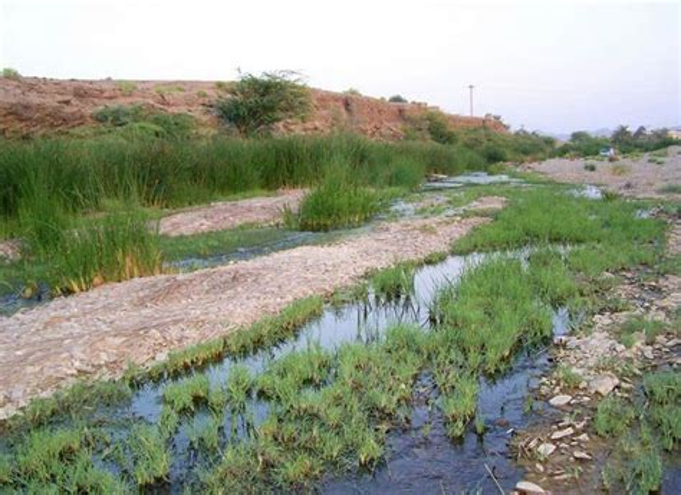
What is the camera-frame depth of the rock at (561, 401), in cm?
463.1
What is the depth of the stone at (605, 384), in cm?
475.0
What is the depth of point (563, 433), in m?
4.125
